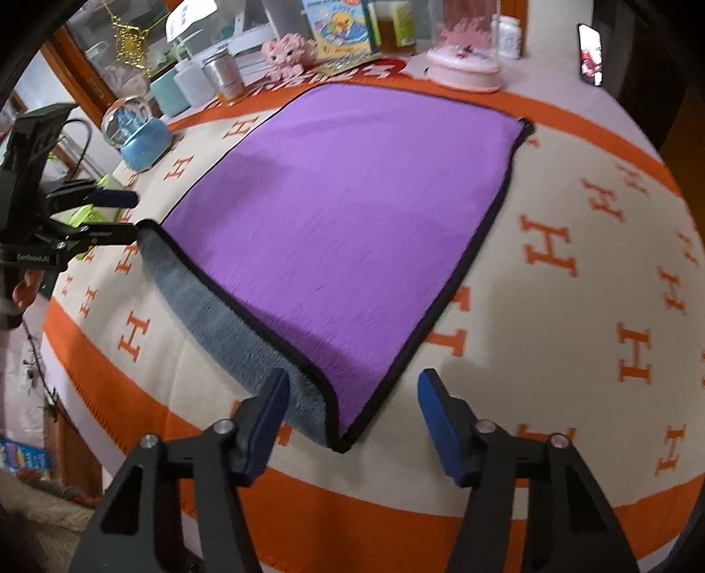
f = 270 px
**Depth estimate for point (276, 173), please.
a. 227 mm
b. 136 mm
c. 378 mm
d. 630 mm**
a. 227 mm

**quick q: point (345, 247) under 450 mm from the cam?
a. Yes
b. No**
a. Yes

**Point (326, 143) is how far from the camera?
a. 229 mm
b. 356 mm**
a. 229 mm

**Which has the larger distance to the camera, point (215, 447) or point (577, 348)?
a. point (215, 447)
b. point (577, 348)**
b. point (577, 348)

